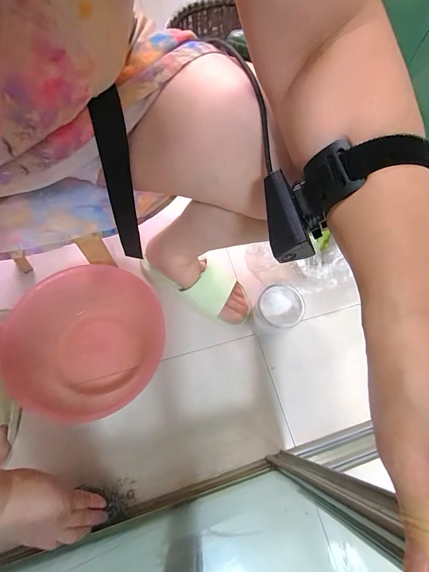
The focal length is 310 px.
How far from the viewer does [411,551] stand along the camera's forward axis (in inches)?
5.85

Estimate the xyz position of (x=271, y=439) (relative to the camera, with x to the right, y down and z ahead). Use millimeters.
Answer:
(98, 264, 543)

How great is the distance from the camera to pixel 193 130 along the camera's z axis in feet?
1.021

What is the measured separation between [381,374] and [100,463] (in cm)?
50.8

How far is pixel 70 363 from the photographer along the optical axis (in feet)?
1.884

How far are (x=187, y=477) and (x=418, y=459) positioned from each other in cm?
46.9

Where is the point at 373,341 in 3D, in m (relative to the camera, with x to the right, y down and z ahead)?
(0.088, 0.031, 0.174)

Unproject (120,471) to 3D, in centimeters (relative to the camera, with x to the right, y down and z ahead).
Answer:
(-15.3, 30.2, 51.8)

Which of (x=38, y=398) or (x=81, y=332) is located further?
(x=81, y=332)

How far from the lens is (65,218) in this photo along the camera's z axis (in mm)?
477

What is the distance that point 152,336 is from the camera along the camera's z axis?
530 millimetres

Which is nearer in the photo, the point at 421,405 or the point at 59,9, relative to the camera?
the point at 421,405

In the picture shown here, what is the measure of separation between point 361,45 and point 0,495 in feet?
1.784

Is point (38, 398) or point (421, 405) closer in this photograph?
point (421, 405)

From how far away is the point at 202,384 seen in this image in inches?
23.06

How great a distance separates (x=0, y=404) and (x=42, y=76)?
51.1 cm

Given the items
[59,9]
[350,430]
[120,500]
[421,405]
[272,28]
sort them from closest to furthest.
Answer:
[421,405]
[59,9]
[272,28]
[350,430]
[120,500]

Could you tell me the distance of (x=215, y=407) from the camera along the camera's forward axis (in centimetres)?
57.2

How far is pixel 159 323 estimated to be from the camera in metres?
0.526

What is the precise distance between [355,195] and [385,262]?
0.048 meters

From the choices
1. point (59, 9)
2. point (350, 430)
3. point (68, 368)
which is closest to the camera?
point (59, 9)

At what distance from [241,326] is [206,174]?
0.362m

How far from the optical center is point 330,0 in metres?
0.194
